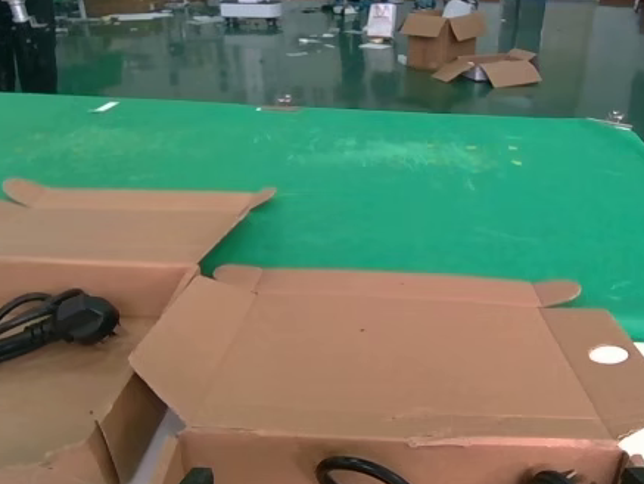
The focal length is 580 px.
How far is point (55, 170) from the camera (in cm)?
71.9
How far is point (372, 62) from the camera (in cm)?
414.0
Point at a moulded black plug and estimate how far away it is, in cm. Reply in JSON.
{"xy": [87, 319], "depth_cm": 42.3}
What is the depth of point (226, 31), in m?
5.159
